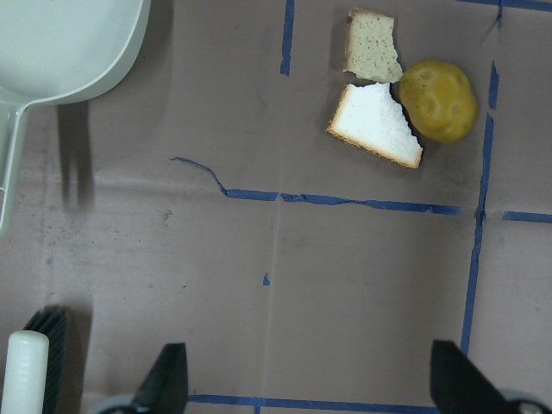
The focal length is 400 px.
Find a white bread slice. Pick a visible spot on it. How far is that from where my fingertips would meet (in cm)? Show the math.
Where the fingertips would meet: at (307, 351), depth ≈ 16.0 cm
White bread slice: at (368, 121), depth ≈ 43.4 cm
Forward = object depth − fingertip depth = 43.4 − 16.0 = 27.4 cm
Right of the fingertips ≈ 8.6 cm
Down from the fingertips ≈ -15.1 cm
Total distance = √(forward² + right² + down²) = √(27.4² + 8.6² + (-15.1)²) = 32.4 cm
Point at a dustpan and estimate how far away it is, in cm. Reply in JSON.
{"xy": [67, 51], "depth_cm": 42.9}
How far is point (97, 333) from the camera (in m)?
0.453
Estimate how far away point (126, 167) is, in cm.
44.1
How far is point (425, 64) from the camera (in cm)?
41.0
